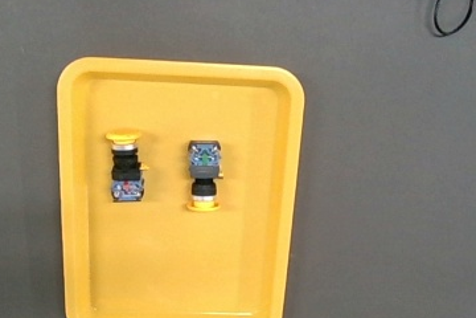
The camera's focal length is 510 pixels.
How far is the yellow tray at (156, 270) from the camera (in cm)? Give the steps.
True size ≈ 26.7 cm
Edges: (61, 197), (292, 205)
Size in pixels = sqrt((292 - 61)^2 + (205 - 197)^2) = 231 px
Depth = focal length * true size / size in pixels = 510 * 26.7 / 231 = 58.9 cm
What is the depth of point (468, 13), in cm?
56.4
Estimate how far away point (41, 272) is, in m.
0.639
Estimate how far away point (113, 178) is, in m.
0.578
